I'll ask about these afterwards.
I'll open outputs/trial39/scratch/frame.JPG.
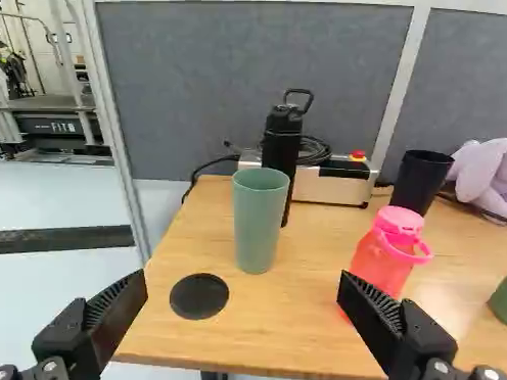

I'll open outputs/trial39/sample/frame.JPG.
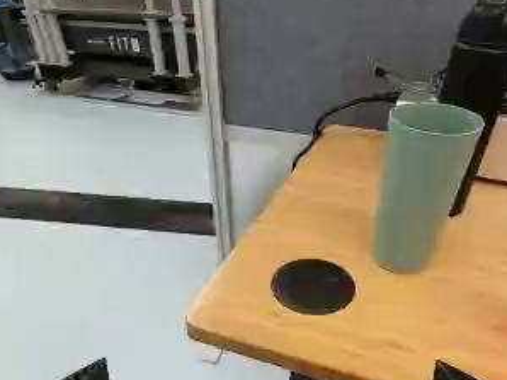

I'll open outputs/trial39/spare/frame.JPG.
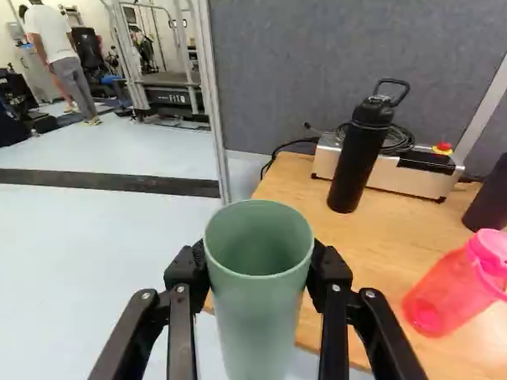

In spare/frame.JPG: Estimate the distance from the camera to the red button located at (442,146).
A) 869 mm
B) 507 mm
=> B)
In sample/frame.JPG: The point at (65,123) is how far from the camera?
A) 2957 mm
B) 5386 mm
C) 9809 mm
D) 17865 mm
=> A)
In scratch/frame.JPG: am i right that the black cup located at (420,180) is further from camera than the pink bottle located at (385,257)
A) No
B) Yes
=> B)
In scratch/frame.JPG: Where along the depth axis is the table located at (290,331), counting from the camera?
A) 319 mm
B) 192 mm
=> A)
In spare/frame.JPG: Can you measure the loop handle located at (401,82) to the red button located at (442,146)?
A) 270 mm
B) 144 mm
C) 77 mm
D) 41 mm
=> A)
